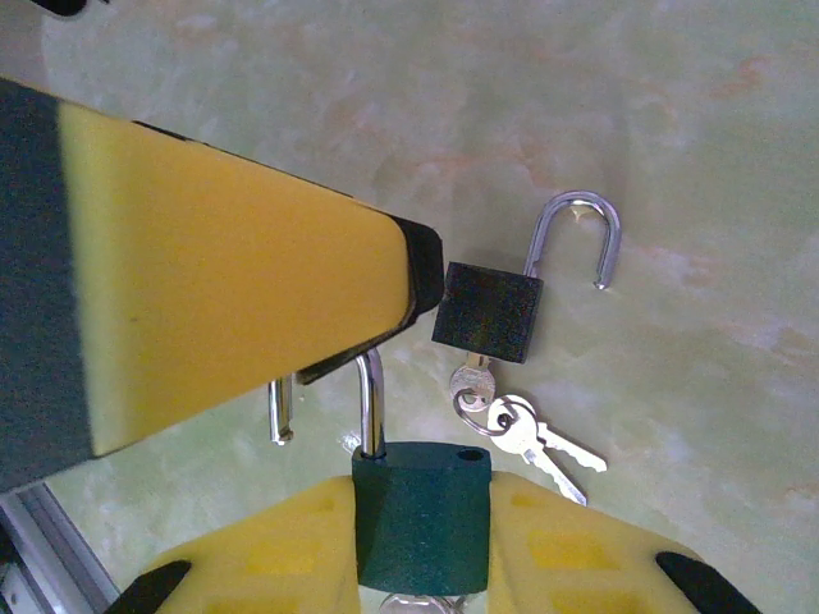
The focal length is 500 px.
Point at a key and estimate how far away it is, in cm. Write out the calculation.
Position in the image: (474, 376)
Edge pixels: (472, 353), (472, 411)
Size in the image = 411 - 353 = 58 px
Real size ≈ 2.0 cm
Distance from the camera = focal length × real size / size in the image = 500 × 2.0 / 58 = 17.2 cm
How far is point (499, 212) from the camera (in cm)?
17.5
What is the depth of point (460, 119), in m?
0.18
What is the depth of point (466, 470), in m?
0.08
